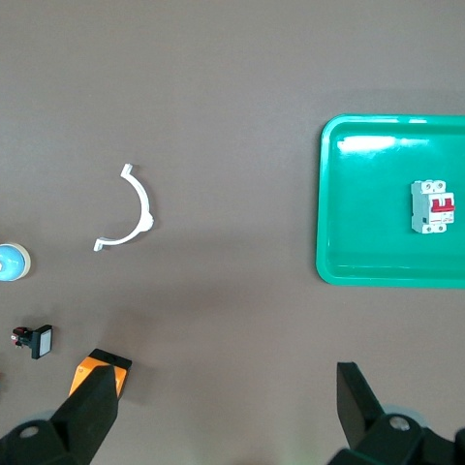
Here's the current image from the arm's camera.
1. If the image were cropped to keep only x >= width / 2, would the circuit breaker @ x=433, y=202 be cut out?
No
2. Is less or more of the circuit breaker found on the photo's right half than on its left half?
More
